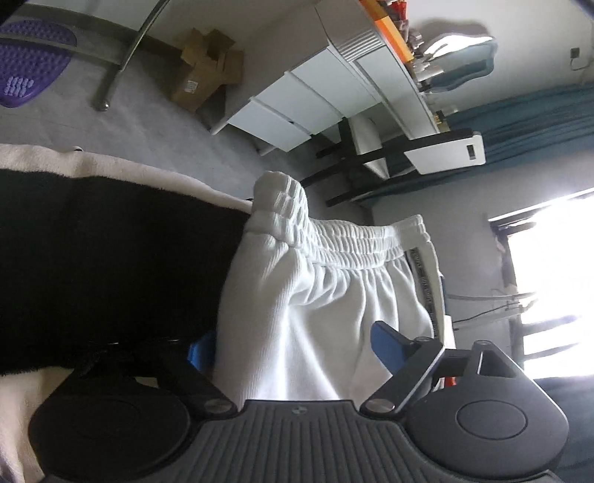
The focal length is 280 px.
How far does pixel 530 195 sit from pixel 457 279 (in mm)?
782

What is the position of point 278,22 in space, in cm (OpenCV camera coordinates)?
(-9.3, -103.9, 88.3)

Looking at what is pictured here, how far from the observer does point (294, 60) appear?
2.633ft

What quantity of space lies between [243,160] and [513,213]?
1.678m

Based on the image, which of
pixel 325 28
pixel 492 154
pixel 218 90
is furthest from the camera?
pixel 492 154

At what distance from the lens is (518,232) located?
1445 mm

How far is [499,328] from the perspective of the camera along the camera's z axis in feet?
4.479

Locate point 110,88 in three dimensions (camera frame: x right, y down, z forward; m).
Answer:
(-0.741, -0.666, 0.734)

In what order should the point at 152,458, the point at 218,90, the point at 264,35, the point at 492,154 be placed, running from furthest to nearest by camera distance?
the point at 492,154
the point at 218,90
the point at 264,35
the point at 152,458

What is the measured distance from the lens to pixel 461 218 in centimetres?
159.3

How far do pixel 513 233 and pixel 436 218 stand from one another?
1.933 feet

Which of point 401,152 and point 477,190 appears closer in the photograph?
point 401,152

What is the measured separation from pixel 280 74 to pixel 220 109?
498 mm

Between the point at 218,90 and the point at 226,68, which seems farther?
the point at 218,90

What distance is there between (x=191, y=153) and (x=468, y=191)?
1.667 m

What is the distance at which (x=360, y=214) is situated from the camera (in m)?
1.972

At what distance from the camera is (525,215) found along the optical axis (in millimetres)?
1390

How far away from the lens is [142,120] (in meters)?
0.881

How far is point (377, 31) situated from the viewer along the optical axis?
0.642 m

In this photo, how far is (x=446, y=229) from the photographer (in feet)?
5.381

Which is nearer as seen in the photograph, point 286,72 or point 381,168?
point 286,72

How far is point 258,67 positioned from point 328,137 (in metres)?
0.968

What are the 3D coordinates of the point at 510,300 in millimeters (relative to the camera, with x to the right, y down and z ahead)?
(1168, 228, 1207)
